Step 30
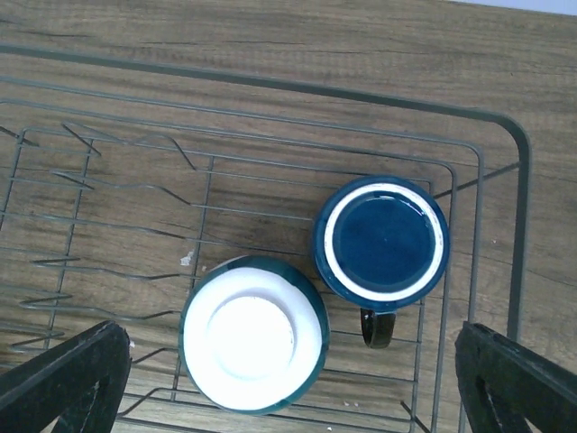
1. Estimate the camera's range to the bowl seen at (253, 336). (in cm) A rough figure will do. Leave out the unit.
22
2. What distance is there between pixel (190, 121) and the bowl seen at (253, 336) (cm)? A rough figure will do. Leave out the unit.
21
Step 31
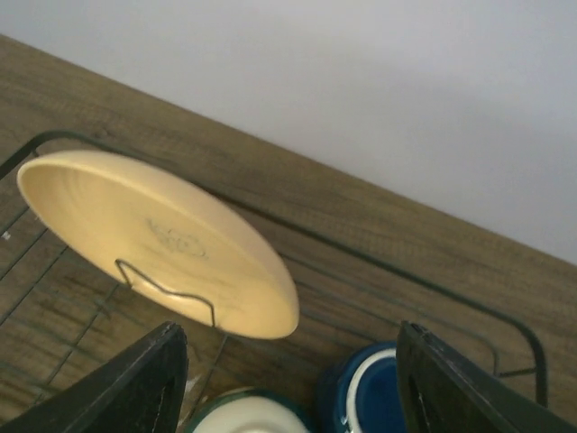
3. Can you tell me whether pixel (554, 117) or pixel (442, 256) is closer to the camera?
pixel (554, 117)
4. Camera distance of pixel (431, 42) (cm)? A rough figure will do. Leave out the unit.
28
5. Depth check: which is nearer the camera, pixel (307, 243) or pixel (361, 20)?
pixel (361, 20)
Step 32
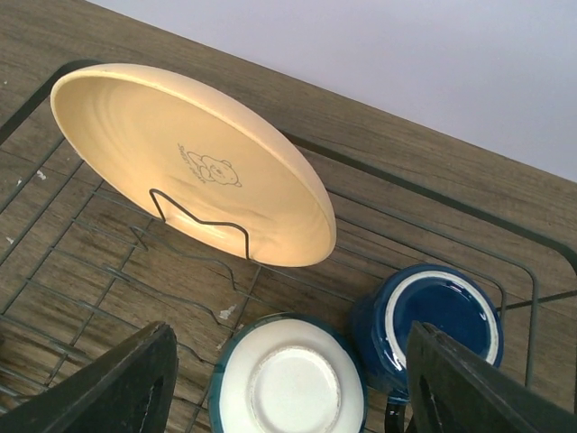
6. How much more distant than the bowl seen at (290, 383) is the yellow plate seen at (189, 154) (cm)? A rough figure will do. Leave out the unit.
3
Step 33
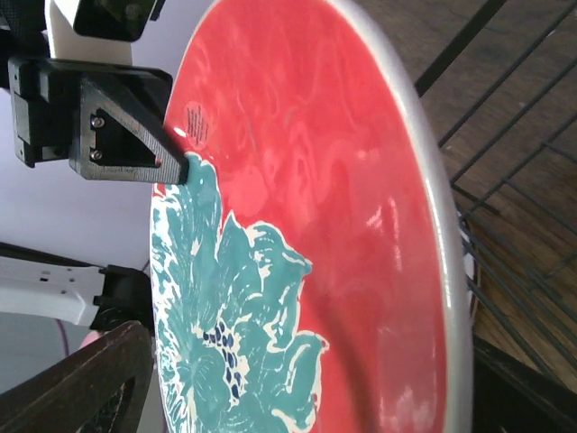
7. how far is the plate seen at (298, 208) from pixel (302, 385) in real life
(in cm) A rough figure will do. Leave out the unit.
6
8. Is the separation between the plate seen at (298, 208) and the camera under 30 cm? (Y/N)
Y.
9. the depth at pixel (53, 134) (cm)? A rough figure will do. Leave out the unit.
22
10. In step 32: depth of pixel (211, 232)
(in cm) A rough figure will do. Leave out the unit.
31
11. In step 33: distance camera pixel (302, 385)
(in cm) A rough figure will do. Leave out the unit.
11
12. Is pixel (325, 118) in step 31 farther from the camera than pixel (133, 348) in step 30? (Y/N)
Y.
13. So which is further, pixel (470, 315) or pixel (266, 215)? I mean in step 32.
pixel (266, 215)
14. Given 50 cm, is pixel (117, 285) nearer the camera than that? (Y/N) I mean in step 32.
Y.
